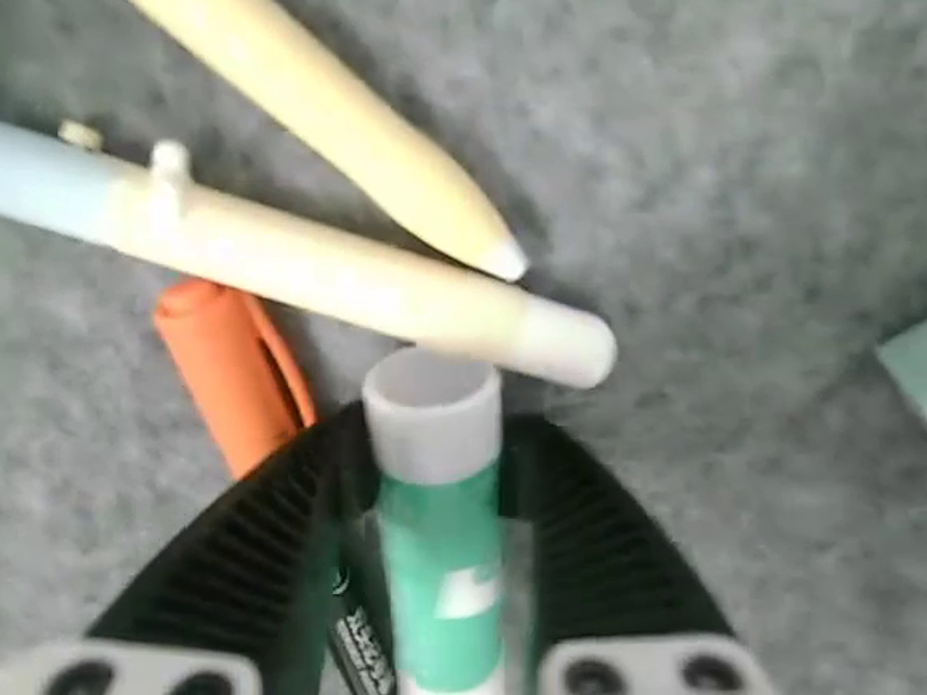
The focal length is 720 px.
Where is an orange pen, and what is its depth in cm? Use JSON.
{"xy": [236, 375], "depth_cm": 11.4}
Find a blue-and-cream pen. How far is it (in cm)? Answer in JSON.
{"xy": [298, 255], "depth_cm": 10.4}
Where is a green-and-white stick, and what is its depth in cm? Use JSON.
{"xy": [436, 566], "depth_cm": 11.7}
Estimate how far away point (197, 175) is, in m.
0.110
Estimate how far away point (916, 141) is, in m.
0.100
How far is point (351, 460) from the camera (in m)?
0.110
